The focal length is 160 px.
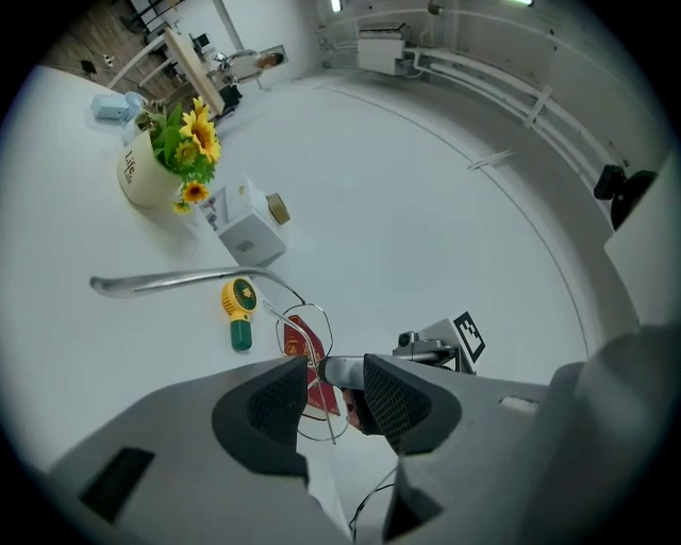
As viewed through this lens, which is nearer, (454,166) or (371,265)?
(371,265)

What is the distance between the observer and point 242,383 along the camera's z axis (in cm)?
6.0

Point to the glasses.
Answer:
(311, 352)

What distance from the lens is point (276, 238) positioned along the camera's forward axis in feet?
2.192

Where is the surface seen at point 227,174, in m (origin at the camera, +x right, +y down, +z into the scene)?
(-1.015, -0.903, 1.134)

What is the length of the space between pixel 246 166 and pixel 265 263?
40.39 inches

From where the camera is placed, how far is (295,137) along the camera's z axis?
1147 mm

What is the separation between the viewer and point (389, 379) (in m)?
0.079

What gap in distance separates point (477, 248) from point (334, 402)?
877mm

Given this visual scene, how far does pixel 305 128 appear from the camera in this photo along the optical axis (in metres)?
1.194

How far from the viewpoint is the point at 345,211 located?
0.798 meters

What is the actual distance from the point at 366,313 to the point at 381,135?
4.269 feet

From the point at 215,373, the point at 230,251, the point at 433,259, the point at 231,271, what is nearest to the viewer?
the point at 215,373

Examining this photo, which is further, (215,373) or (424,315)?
(424,315)

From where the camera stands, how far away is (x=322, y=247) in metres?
0.748

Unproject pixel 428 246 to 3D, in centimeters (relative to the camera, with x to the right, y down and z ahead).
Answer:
(40.3, -12.9, 68.3)

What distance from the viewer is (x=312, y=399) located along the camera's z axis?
298 millimetres

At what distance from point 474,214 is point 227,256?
1.103 m
